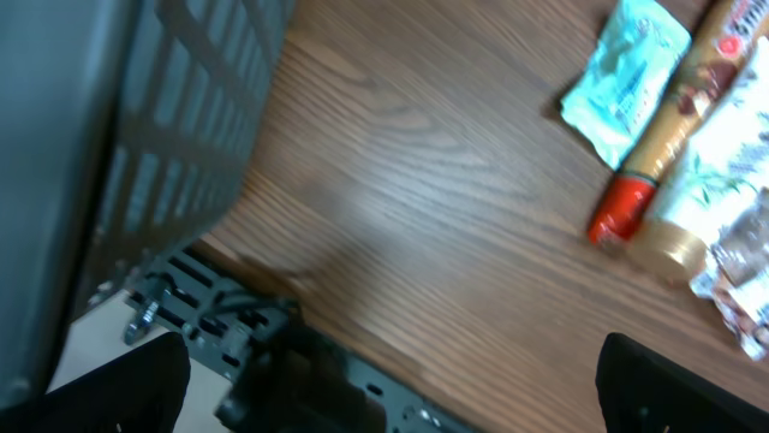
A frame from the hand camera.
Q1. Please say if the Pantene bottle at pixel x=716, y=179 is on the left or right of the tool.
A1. Hmm, right.

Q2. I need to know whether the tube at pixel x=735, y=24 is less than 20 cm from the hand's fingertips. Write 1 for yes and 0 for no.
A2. 0

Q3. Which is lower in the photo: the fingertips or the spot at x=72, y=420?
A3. In the photo, the spot at x=72, y=420 appears lower than the fingertips.

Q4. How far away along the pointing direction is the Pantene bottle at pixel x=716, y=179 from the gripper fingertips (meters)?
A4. Approximately 0.210 m.

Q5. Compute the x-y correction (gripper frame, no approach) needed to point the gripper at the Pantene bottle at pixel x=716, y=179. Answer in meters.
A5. The gripper should go 0.256 m right and 0.033 m down.

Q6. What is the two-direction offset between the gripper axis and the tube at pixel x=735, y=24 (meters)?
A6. Aligning the claw with the tube at pixel x=735, y=24 in gripper coordinates takes 0.298 m right and 0.074 m up.

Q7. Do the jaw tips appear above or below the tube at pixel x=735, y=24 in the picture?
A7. The jaw tips appear below the tube at pixel x=735, y=24 in the picture.

